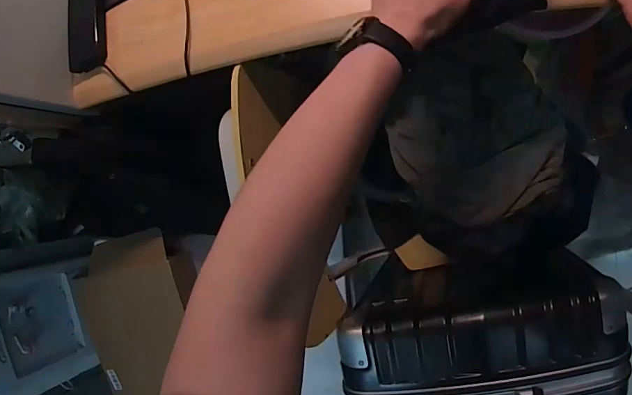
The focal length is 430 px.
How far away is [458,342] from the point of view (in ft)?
1.693

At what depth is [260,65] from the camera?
2.278ft

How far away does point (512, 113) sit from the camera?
0.505 metres

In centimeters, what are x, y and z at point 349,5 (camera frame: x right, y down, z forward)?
(3.0, -21.8, 45.7)

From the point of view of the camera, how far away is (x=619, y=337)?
1.494 feet

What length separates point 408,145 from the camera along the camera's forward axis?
0.560m

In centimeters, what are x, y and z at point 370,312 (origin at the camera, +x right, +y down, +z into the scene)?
(7.2, 16.5, 59.6)

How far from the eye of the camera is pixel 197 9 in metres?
0.493

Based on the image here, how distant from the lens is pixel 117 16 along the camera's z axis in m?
0.537

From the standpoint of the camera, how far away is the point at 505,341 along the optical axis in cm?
49.4

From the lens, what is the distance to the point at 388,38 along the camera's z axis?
33.2 centimetres
